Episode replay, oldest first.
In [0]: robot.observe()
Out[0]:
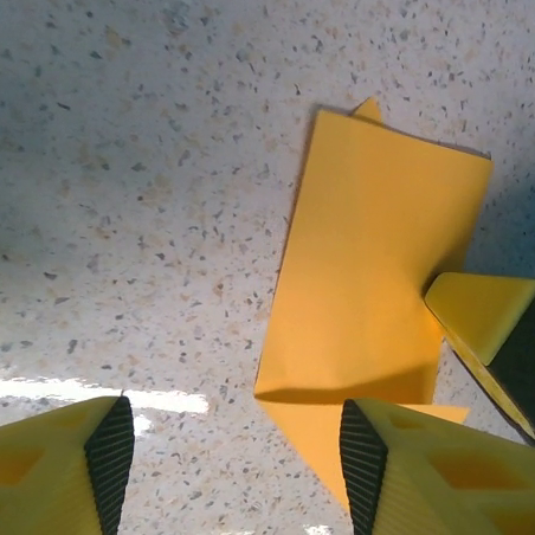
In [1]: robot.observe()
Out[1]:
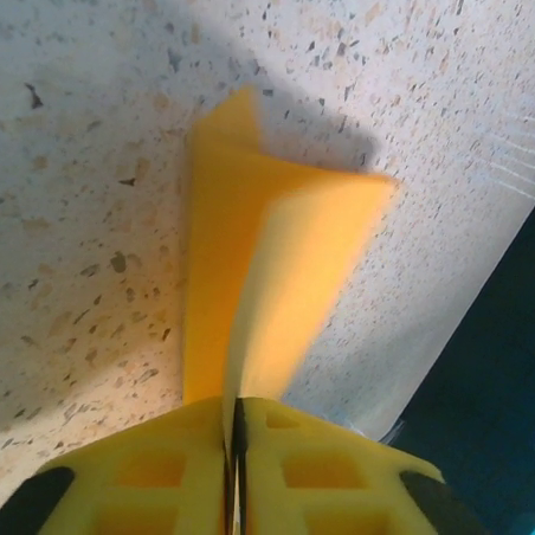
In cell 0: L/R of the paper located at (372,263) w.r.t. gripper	right
